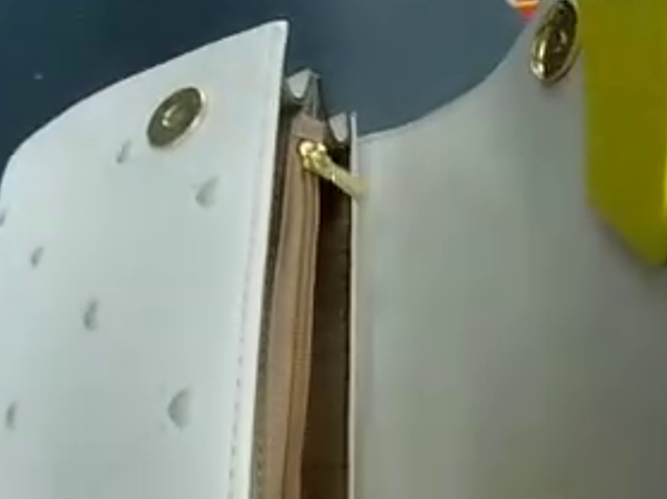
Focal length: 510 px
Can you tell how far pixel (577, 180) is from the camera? About 8.5 cm
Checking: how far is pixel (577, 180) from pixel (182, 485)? About 9.7 cm
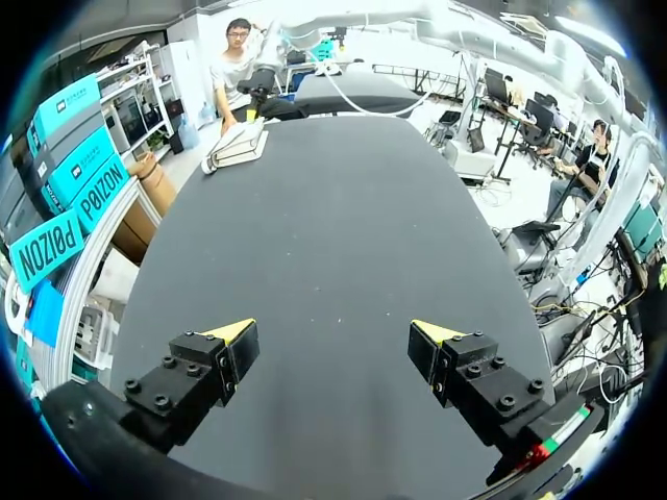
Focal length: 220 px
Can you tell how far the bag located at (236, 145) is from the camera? About 48.4 cm
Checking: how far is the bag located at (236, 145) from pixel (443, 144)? About 204.0 cm
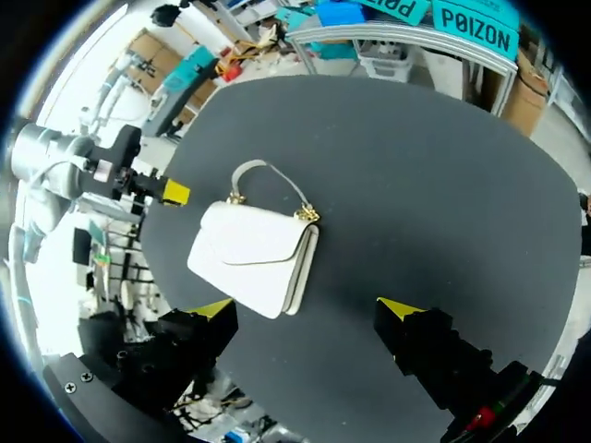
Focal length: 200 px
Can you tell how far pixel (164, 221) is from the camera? About 48.2 cm
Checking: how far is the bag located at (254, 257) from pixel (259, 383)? About 23.8 cm
